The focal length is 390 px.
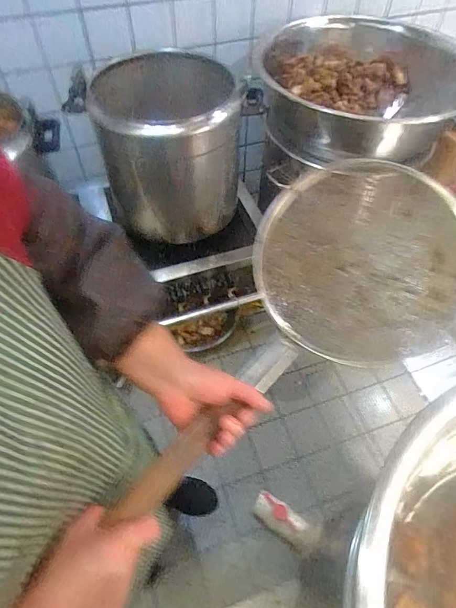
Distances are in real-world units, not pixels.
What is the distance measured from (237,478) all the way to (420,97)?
147.6cm

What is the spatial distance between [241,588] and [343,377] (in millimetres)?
802

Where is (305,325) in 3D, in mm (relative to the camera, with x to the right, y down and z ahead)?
(112, 31, 563)

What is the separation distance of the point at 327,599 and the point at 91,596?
1014 millimetres

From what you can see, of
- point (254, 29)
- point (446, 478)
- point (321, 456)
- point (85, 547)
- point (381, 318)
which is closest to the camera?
point (85, 547)

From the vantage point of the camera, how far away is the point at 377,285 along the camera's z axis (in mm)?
593

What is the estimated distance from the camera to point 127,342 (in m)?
0.414

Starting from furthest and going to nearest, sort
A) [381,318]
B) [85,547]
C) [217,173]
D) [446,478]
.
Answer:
[217,173], [446,478], [381,318], [85,547]

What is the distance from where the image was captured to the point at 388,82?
152.2 centimetres

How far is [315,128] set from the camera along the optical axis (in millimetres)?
1279

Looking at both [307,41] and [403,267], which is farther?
[307,41]

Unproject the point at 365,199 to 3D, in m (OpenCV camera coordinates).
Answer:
(0.208, -0.158, 0.592)

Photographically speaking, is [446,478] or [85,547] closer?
[85,547]

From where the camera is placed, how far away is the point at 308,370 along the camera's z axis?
1581 millimetres

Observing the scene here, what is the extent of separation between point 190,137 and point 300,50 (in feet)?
3.050

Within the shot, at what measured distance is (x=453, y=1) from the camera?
1847mm

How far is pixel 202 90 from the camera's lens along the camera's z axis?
1.250 metres

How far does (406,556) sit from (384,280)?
43.8 cm

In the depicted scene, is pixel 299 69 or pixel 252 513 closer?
pixel 252 513

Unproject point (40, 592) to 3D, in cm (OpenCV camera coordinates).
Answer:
(-15.1, 23.1, 31.2)

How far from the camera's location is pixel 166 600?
1.143 metres

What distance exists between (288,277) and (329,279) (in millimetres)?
69

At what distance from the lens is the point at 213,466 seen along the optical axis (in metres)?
1.344
